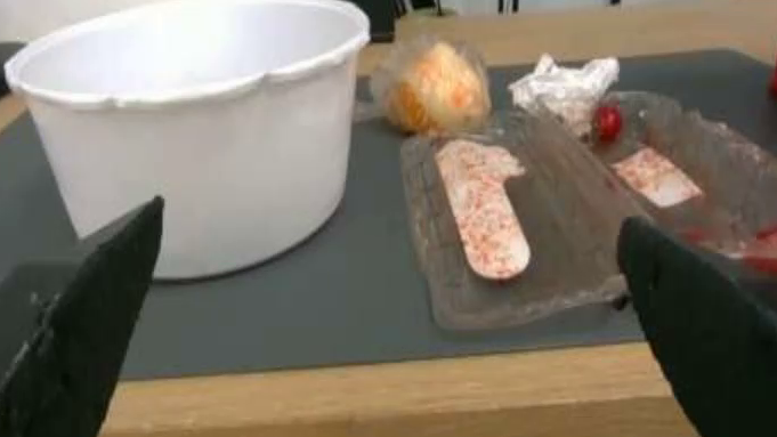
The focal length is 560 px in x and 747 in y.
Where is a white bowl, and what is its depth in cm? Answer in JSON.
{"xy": [210, 102], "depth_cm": 26.8}
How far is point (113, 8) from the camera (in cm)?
84.2
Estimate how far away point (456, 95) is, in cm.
45.2
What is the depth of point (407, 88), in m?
0.455
